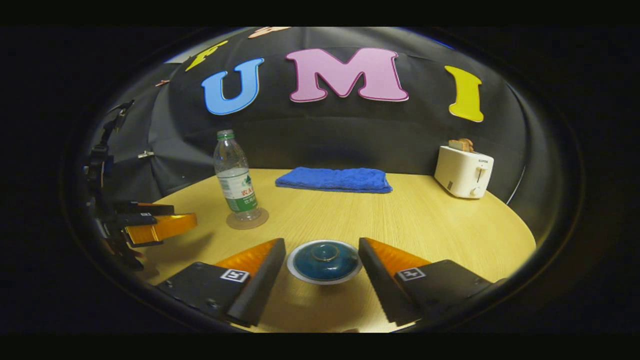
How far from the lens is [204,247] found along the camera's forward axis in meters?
0.190

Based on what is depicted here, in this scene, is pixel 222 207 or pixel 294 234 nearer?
pixel 294 234

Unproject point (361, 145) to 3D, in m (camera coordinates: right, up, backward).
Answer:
(0.134, 0.174, -0.463)

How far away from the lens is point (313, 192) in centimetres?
40.0

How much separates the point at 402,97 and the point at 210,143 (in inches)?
31.79

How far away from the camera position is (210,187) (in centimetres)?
47.7

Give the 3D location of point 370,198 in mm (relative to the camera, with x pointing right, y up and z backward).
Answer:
(121, -19, -354)

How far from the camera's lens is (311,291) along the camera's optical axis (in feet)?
0.443

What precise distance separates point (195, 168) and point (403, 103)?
0.945m

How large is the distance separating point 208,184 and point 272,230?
49.3cm

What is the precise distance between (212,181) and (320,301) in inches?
26.30

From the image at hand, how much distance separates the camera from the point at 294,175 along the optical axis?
472 millimetres

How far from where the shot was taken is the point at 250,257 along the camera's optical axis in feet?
0.336

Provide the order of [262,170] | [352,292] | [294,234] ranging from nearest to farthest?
[352,292]
[294,234]
[262,170]

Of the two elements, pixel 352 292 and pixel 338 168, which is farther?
pixel 338 168

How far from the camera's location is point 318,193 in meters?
0.392

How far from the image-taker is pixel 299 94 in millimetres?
385

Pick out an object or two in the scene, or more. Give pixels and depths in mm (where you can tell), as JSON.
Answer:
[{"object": "table", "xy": [424, 220], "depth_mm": 247}, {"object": "lidded teacup", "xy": [324, 261]}]
